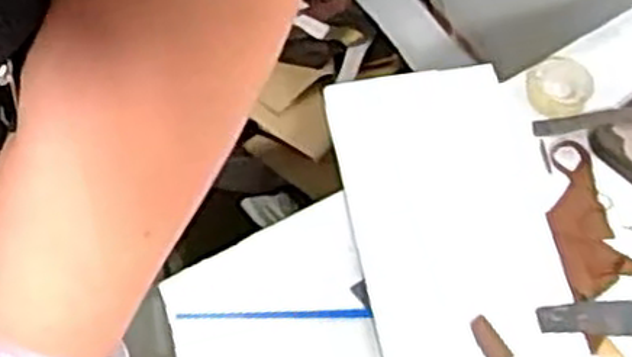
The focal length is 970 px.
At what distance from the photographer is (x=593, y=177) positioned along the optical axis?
669mm

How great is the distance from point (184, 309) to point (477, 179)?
0.703ft

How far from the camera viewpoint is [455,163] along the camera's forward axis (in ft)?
2.20

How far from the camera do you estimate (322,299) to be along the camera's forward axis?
0.61 m

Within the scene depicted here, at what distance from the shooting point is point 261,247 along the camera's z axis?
2.047ft

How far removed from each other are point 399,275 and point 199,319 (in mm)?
127

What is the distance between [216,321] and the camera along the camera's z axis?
23.13 inches

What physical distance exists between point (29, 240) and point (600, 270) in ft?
1.25

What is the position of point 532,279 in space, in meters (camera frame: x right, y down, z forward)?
(0.130, 0.060, 0.618)

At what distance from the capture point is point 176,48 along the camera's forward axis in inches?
12.76

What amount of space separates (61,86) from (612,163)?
0.43 m

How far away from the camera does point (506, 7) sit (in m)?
1.04

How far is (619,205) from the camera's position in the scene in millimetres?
653

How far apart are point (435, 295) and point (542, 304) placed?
0.06 m

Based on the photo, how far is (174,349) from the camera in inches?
22.74

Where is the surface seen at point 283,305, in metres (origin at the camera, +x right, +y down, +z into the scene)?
(-0.021, 0.077, 0.605)

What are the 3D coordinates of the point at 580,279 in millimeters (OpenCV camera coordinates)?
(157, 59, 615)
